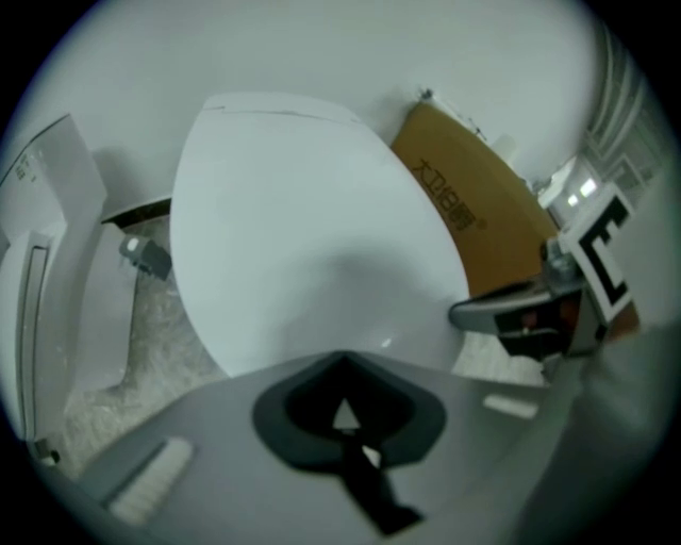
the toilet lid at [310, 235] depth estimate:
15 cm
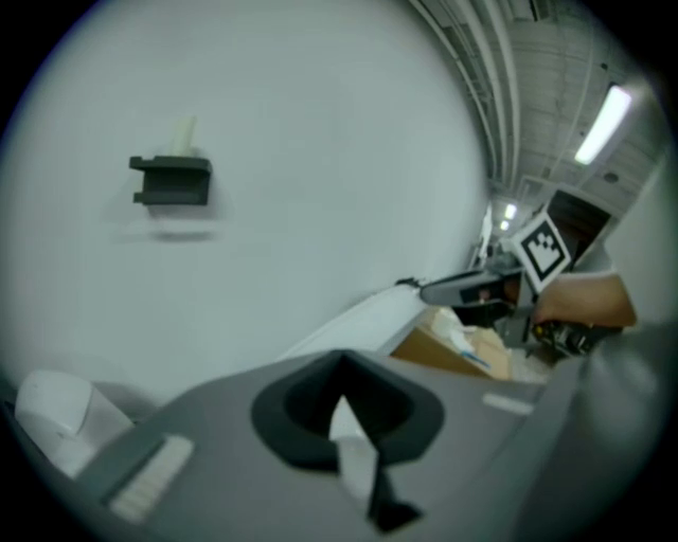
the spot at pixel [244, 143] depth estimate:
29 cm
